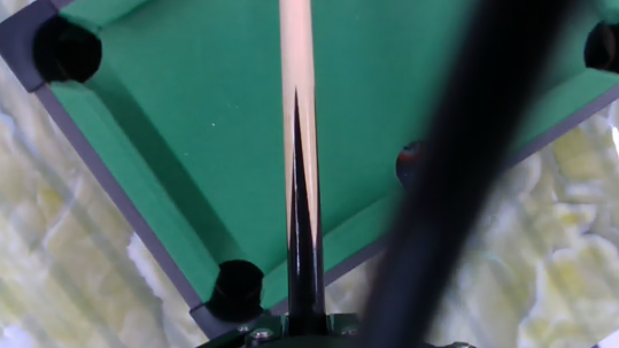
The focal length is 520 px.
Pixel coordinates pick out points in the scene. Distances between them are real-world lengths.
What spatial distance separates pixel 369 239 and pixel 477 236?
0.128 m

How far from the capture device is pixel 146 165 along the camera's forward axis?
1.007ft

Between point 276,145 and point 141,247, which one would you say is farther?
point 141,247

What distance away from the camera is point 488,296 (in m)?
0.419

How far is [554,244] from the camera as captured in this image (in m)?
0.418

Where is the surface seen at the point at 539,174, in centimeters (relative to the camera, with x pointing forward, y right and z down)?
(40.7, 18.0, 0.0)

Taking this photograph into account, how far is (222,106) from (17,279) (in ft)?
0.669

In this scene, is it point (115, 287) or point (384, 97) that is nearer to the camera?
point (384, 97)

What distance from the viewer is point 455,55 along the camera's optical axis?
1.060 feet

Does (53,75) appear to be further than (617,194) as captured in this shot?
No

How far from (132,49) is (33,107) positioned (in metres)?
0.101

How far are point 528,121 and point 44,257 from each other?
1.121 ft

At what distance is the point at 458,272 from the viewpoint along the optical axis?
41.2 centimetres

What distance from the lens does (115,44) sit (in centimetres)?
30.7

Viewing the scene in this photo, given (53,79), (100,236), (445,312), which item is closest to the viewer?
(53,79)

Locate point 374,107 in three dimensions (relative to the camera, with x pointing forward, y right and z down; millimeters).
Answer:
(332, 42, -42)

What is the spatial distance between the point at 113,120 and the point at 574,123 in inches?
11.04

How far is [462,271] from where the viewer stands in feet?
1.353

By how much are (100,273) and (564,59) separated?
0.349 metres

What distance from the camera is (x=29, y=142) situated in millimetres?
361

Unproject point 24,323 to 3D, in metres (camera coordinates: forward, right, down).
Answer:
(0.380, -0.209, 0.110)

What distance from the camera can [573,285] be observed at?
0.426 metres

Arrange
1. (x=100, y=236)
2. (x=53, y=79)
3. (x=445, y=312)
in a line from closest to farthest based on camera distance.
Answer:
1. (x=53, y=79)
2. (x=100, y=236)
3. (x=445, y=312)
